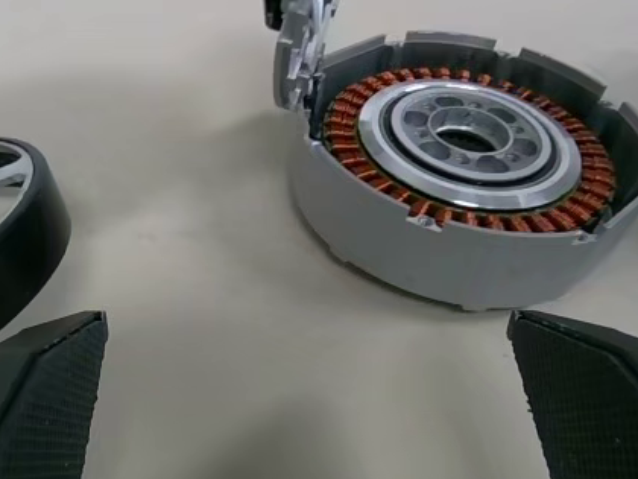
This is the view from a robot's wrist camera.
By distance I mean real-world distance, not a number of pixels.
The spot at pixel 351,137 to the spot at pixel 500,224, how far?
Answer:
4.4 cm
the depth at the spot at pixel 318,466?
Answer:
11.9 cm
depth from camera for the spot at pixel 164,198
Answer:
17.4 cm
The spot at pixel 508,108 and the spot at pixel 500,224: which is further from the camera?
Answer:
the spot at pixel 508,108
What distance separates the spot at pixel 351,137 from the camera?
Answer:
16.1 cm
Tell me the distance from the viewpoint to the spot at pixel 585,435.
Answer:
8.1 cm
